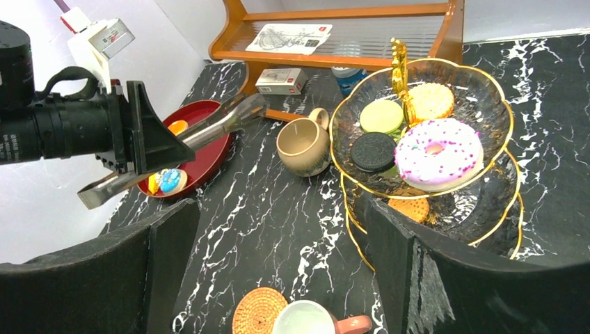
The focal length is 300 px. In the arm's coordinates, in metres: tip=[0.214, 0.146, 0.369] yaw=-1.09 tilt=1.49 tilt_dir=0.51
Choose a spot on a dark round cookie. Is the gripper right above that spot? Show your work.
Dark round cookie: at (373, 145)
Where the gripper would land: (393, 314)
Gap right in the picture: about 0.040 m (measured parallel to the ground, though from here the point appears left of the landing spot)
Gap up in the picture: about 0.115 m
Picture right, in the arm's axes = (cos(yaw), sin(yaw)) = (cos(-1.09), sin(-1.09)) = (0.462, -0.887)
Picture up, in the arm's axes = (-sin(yaw), cos(yaw)) = (0.887, 0.462)
Move = gap right * picture right + gap up * picture up = 0.040 * (0.462, -0.887) + 0.115 * (0.887, 0.462) = (0.120, 0.018) m
Goal = tip + move = (0.214, 0.146) + (0.120, 0.018) = (0.334, 0.164) m
Distance to move = sqrt(0.120^2 + 0.018^2) = 0.121 m
Lined up (within 0.02 m)? 0.121 >= 0.02, so no
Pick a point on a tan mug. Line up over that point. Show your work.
Tan mug: at (302, 138)
Where the gripper would land: (393, 314)
Gap right in the picture: about -0.101 m
Gap up in the picture: about 0.308 m
Picture right, in the arm's axes = (cos(yaw), sin(yaw)) = (cos(-1.09), sin(-1.09)) = (0.462, -0.887)
Picture up, in the arm's axes = (-sin(yaw), cos(yaw)) = (0.887, 0.462)
Move = gap right * picture right + gap up * picture up = -0.101 * (0.462, -0.887) + 0.308 * (0.887, 0.462) = (0.227, 0.232) m
Goal = tip + move = (0.214, 0.146) + (0.227, 0.232) = (0.441, 0.378) m
Distance to move = sqrt(0.227^2 + 0.232^2) = 0.325 m
Lined up to begin with (within 0.02 m)? 0.325 >= 0.02, so no
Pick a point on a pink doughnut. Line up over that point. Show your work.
Pink doughnut: at (439, 149)
Where the gripper would land: (393, 314)
Gap right in the picture: about 0.092 m
Gap up in the picture: about 0.081 m
Picture right, in the arm's axes = (cos(yaw), sin(yaw)) = (cos(-1.09), sin(-1.09)) = (0.462, -0.887)
Picture up, in the arm's axes = (-sin(yaw), cos(yaw)) = (0.887, 0.462)
Move = gap right * picture right + gap up * picture up = 0.092 * (0.462, -0.887) + 0.081 * (0.887, 0.462) = (0.114, -0.044) m
Goal = tip + move = (0.214, 0.146) + (0.114, -0.044) = (0.328, 0.102) m
Distance to move = sqrt(0.114^2 + (-0.044)^2) = 0.122 m
Lined up to begin with (within 0.02 m)? 0.122 >= 0.02, so no
